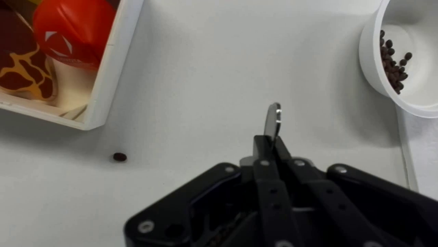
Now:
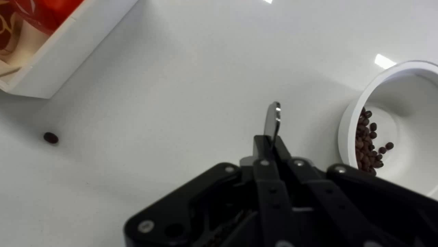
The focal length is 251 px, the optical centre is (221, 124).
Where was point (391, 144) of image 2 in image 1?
[409, 53]
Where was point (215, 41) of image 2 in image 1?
[223, 17]
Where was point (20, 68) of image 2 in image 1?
[86, 105]
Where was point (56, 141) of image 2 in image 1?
[125, 158]
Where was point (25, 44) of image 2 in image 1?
[65, 84]
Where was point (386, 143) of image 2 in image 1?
[405, 54]
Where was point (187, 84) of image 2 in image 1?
[213, 67]
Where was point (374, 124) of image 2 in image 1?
[389, 41]
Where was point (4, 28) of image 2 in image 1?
[44, 77]
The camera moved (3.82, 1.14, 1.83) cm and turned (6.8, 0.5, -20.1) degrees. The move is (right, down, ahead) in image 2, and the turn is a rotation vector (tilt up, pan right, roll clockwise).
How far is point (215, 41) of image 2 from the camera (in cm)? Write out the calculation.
Match in image 1: (223, 17)
Lens distortion: small
Without the rotation = (223, 17) rotated by (-6.8, -0.5, 20.1) degrees = (251, 57)
Shift in x = 251 − 215 = 36 px
Pixels from centre = 251 − 221 = 30 px
Depth = (focal length × move right − pixels from centre × move ahead) ÷ shift = (251 × 3.82 − 30 × 1.83) ÷ 36 = (958.82 − 54.9) ÷ 36 = 903.92 ÷ 36 = 25.1 cm
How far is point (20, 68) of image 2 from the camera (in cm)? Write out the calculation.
Match in image 1: (86, 105)
Lens distortion: small
Without the rotation = (86, 105) rotated by (-6.8, -0.5, 20.1) degrees = (94, 89)
Shift in x = 94 − 20 = 74 px
Pixels from centre = 94 − 221 = -127 px
Depth = (focal length × move right − pixels from centre × move ahead) ÷ shift = (251 × 3.82 − (-127) × 1.83) ÷ 74 = (958.82 − (-232.41)) ÷ 74 = 1191.23 ÷ 74 = 16.1 cm
